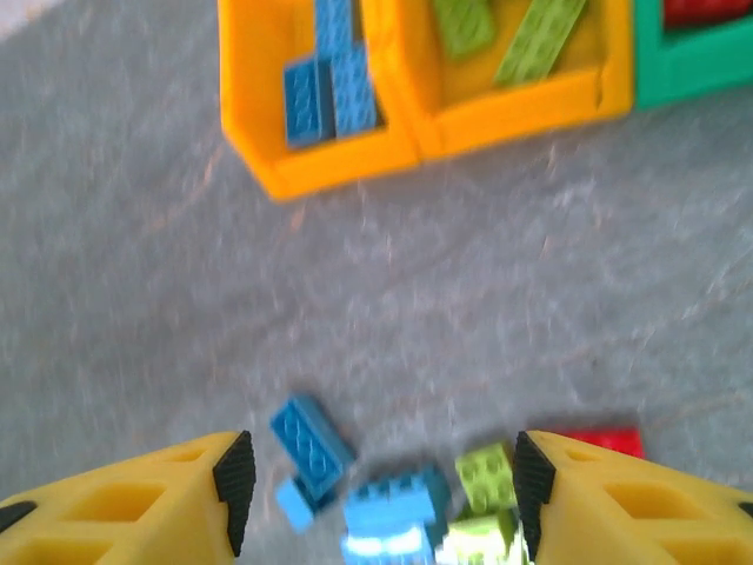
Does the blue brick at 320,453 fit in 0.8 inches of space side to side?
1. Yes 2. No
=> 2
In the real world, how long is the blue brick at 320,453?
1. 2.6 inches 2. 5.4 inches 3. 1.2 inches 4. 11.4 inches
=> 1
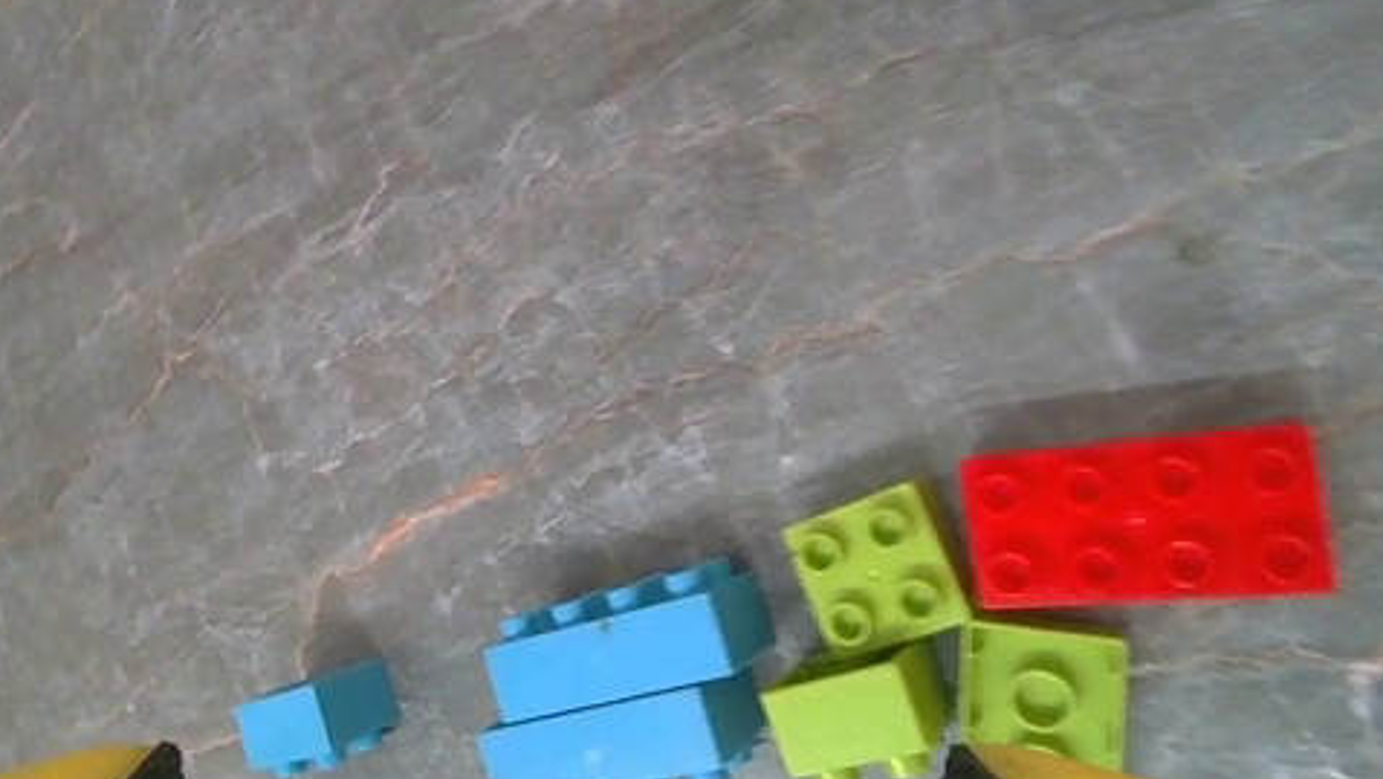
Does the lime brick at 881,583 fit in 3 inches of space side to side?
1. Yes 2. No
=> 1
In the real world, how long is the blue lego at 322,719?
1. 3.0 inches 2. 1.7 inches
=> 2
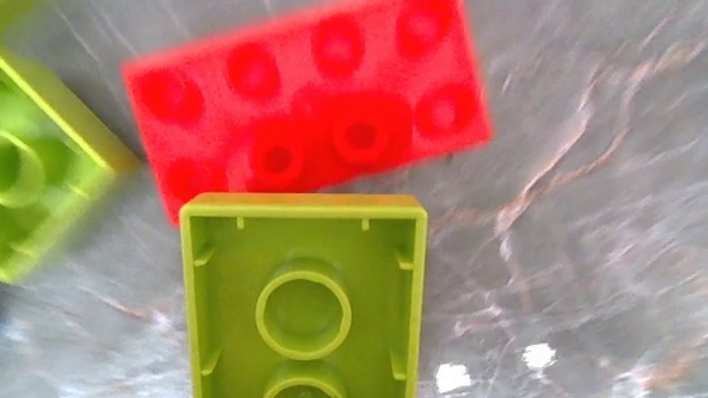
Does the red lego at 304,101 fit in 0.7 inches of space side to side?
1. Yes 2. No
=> 2
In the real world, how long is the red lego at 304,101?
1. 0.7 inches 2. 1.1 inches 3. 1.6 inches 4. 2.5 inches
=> 4
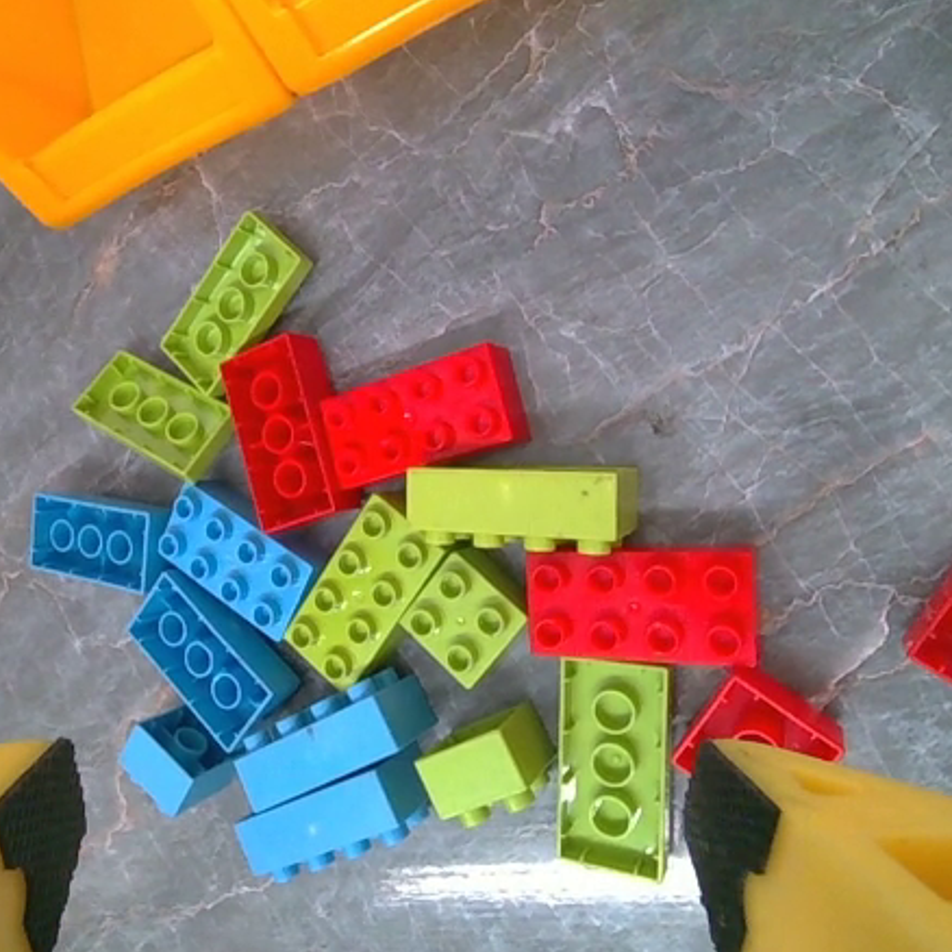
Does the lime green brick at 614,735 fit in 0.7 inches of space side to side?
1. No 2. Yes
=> 1
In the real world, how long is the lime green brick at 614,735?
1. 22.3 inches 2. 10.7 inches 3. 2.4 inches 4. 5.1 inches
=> 3
